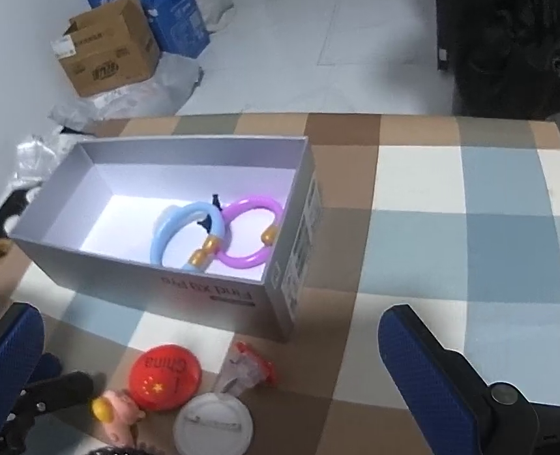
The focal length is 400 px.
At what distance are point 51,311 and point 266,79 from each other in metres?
1.050

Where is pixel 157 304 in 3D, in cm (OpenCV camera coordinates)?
(-6.9, 4.6, 22.2)

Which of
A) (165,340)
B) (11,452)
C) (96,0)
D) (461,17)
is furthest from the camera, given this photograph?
(96,0)

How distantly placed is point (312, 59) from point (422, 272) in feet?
3.626

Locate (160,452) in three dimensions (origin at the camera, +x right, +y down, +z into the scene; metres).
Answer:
(-0.057, 0.120, 0.182)

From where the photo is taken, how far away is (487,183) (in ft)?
0.811

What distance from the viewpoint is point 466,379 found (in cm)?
7.6

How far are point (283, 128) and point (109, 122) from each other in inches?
7.82

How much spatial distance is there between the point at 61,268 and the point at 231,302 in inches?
4.86

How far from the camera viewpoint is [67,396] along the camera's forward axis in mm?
181

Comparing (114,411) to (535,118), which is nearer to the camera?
(114,411)

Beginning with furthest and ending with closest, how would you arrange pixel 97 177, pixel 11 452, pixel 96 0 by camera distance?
pixel 96 0, pixel 97 177, pixel 11 452

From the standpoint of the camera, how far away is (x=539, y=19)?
306 millimetres

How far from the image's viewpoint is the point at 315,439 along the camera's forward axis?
0.176 meters

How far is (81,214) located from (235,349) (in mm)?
166

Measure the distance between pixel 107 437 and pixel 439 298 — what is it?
198 mm

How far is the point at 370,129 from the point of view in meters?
0.307

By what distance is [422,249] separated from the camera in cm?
23.1

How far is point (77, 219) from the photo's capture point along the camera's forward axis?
0.920 feet

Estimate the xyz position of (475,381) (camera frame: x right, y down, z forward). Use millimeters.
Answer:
(43, 33, 75)

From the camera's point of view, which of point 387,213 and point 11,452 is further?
point 387,213

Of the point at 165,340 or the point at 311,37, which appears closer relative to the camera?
the point at 165,340

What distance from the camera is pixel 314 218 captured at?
24.4 cm
